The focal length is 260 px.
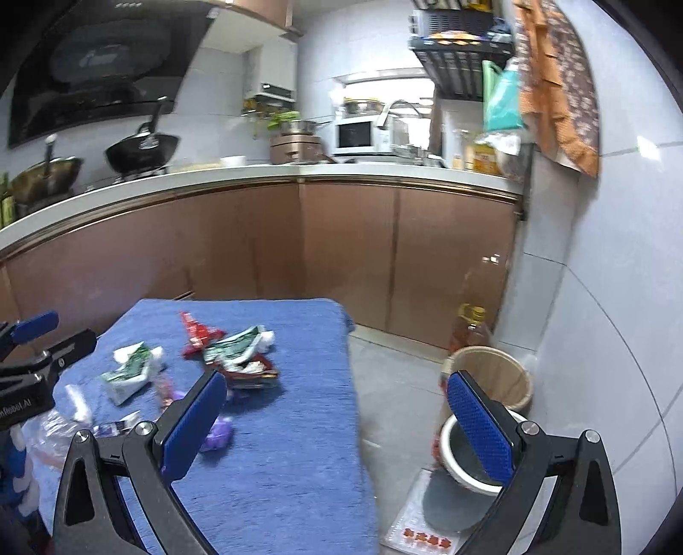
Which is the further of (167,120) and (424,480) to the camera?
(167,120)

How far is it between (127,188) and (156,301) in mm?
325

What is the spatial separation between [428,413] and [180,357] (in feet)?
2.653

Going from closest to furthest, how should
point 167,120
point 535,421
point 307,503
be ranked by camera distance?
1. point 307,503
2. point 535,421
3. point 167,120

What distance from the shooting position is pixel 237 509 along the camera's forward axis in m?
0.192

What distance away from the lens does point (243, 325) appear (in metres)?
0.517

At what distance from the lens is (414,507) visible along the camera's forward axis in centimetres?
51.4

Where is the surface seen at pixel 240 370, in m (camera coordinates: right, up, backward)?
(-0.146, -0.109, -0.367)

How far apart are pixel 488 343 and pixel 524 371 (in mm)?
230

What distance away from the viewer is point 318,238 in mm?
1156

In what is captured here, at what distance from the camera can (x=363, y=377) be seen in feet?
3.396

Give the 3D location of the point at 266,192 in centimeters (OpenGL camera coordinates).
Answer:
(-27.7, 41.0, -94.7)

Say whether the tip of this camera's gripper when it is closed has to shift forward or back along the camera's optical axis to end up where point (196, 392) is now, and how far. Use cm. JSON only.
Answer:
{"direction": "back", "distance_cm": 4.5}

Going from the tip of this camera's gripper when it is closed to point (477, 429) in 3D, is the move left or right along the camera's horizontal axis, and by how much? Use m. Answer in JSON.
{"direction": "right", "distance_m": 0.049}

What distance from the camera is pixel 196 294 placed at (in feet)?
2.589

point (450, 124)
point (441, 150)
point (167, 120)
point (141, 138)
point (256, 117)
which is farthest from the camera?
point (256, 117)

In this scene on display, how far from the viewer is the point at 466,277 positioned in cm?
88.1

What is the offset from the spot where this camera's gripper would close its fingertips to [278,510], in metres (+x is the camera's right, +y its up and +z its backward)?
(-0.061, -0.180, -0.069)

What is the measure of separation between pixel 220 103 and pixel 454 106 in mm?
1299

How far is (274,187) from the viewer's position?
0.971m

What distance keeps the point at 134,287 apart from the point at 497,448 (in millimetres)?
820

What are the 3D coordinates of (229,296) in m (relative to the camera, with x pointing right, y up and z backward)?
(-0.399, 0.007, -0.918)

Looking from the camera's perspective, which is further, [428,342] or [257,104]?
[257,104]

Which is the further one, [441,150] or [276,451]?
[441,150]

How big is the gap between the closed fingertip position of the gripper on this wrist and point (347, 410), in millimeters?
236

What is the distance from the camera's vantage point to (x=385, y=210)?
95.1cm

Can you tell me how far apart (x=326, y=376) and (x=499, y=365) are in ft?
2.061
